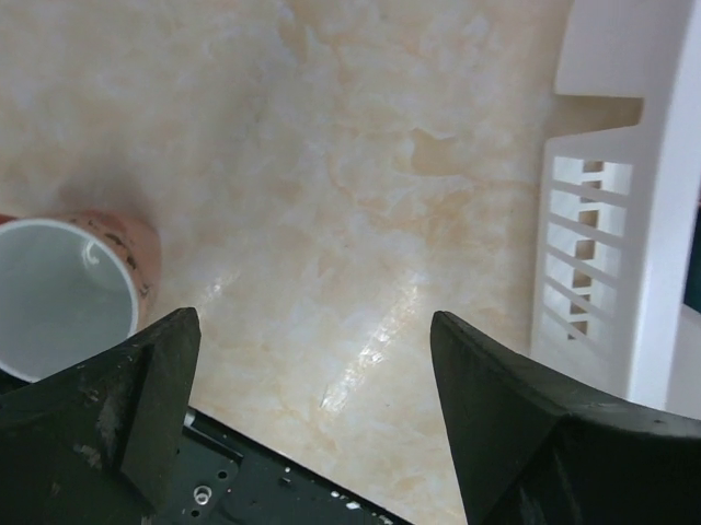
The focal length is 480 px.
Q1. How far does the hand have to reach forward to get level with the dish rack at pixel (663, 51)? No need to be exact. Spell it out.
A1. Eighty-eight millimetres.

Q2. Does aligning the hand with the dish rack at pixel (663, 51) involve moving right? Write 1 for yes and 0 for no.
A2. 1

